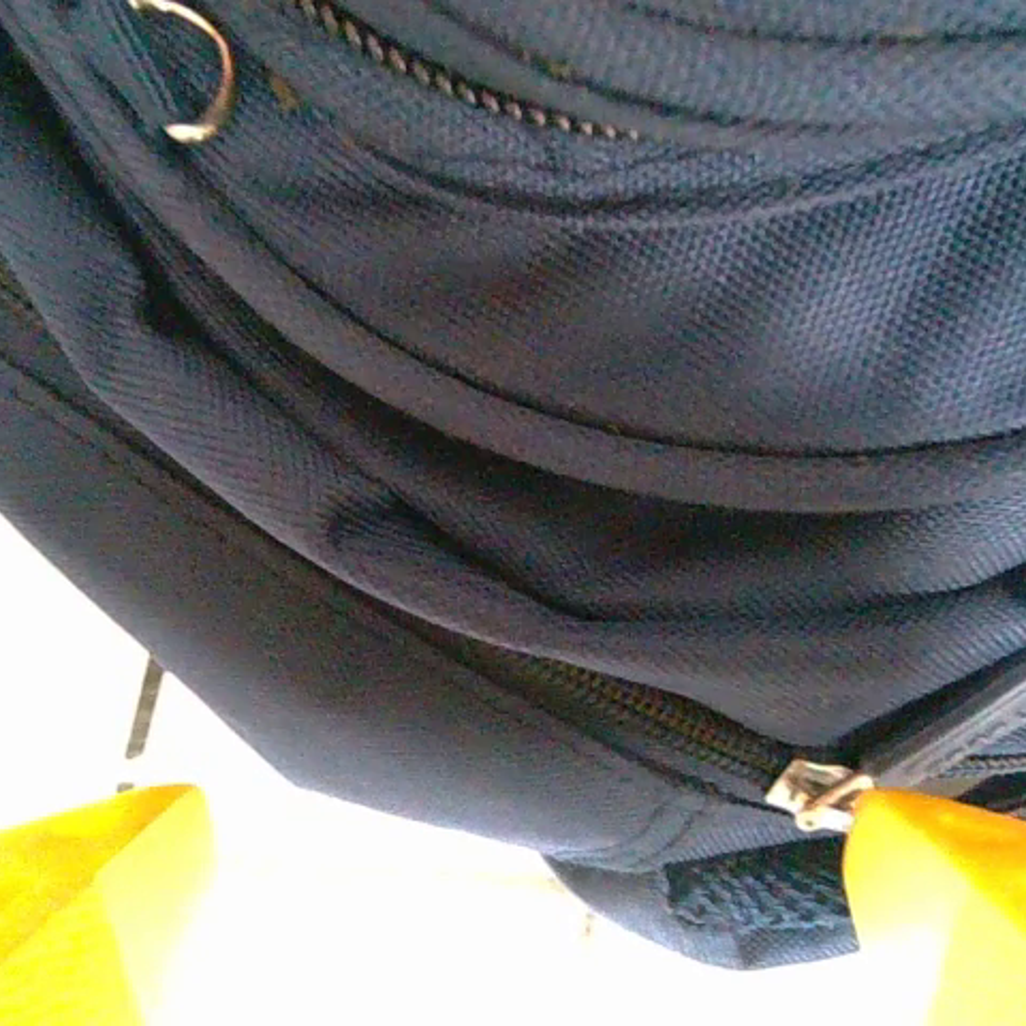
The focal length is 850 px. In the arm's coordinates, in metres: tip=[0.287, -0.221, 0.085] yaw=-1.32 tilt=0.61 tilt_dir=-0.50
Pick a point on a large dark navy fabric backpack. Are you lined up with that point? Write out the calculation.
Large dark navy fabric backpack: at (638, 428)
Where the gripper would land if lowered straight down: (463, 768)
Gap right in the picture ≈ 0.005 m
Gap up in the picture ≈ 0.044 m
Picture right, in the arm's axes = (cos(yaw), sin(yaw)) = (cos(-1.32), sin(-1.32)) = (0.248, -0.969)
Picture up, in the arm's axes = (-sin(yaw), cos(yaw)) = (0.969, 0.248)
Move = gap right × picture right + gap up × picture up = 0.005 × (0.248, -0.969) + 0.044 × (0.969, 0.248) = (0.044, 0.006) m
New position = tip + move = (0.287, -0.221) + (0.044, 0.006) = (0.331, -0.215) m
Distance to move = √(0.044² + 0.006²) = 0.044 m
Lined up (within 0.02 m)? 0.044 ≥ 0.02, so no
